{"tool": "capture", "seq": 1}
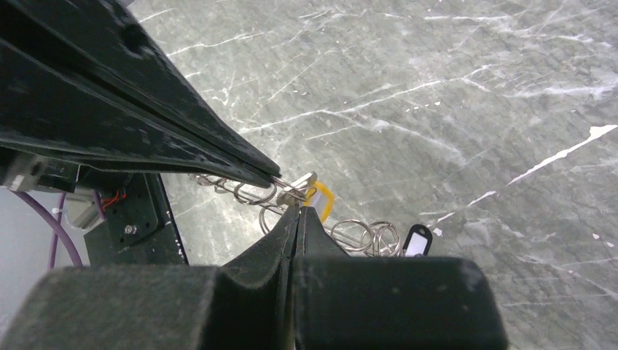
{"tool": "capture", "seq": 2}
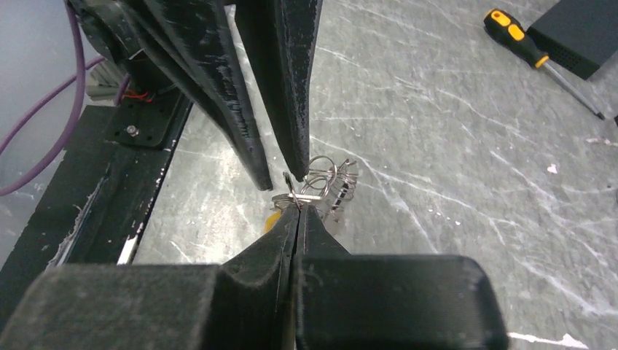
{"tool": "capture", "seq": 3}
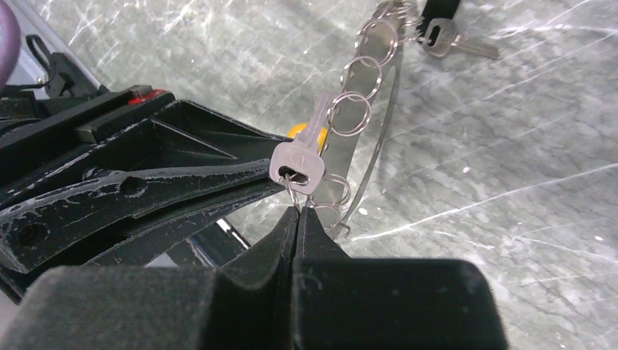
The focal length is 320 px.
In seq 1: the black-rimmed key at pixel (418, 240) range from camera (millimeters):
293
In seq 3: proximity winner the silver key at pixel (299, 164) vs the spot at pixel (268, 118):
silver key at pixel (299, 164)
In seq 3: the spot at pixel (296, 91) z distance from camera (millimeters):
290
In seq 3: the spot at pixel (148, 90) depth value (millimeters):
163
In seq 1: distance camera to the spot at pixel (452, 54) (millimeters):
326
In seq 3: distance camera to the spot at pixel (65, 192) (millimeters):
108
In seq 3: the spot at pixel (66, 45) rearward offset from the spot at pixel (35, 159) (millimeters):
287
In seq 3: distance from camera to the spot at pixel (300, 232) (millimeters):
105
